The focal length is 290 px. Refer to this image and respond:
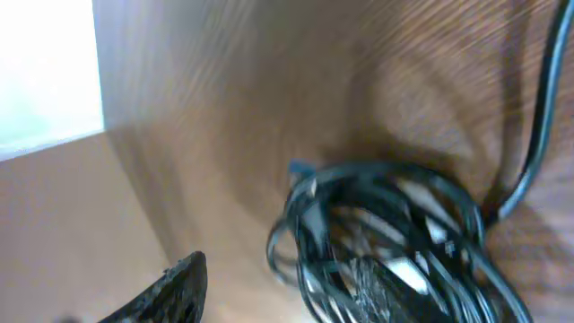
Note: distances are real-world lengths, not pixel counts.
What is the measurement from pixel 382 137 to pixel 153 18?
24.9cm

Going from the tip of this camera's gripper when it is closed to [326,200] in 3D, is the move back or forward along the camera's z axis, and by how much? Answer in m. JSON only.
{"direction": "forward", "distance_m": 0.052}

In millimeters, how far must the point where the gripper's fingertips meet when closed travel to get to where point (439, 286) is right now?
63

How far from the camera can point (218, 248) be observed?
1.182ft

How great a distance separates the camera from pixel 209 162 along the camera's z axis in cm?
28.6

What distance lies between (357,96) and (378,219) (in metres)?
0.056

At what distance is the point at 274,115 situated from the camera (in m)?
0.176

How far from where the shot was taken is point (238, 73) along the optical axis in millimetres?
191

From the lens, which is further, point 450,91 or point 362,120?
point 362,120

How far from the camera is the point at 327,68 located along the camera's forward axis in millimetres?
133

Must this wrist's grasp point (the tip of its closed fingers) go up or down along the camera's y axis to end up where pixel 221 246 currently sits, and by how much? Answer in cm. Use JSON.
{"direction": "down", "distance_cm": 6.8}

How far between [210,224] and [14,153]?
60.1 centimetres

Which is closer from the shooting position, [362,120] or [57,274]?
[362,120]

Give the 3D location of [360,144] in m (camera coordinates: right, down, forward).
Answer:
(0.035, -0.007, 0.134)

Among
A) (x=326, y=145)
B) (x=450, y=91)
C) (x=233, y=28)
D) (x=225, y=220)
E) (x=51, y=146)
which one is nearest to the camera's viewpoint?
(x=450, y=91)

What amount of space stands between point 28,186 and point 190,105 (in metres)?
0.626

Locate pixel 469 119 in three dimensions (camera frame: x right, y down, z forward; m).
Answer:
(0.061, -0.014, 0.095)

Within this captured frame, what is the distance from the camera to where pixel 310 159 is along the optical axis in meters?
0.164

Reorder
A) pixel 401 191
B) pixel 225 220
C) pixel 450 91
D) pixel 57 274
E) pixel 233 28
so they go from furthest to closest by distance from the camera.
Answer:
pixel 57 274 > pixel 225 220 > pixel 233 28 > pixel 401 191 > pixel 450 91

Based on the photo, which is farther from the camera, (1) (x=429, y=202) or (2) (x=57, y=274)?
(2) (x=57, y=274)

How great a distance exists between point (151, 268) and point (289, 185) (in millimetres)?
688

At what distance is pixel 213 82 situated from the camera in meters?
0.220

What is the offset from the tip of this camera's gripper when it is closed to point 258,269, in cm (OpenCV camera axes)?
(-2.5, 7.1, 18.7)

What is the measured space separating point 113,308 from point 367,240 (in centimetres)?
74.8

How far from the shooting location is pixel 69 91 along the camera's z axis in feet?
1.913

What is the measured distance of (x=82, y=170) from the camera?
706 millimetres

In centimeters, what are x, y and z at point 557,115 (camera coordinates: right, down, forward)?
(7.4, -1.2, 7.8)
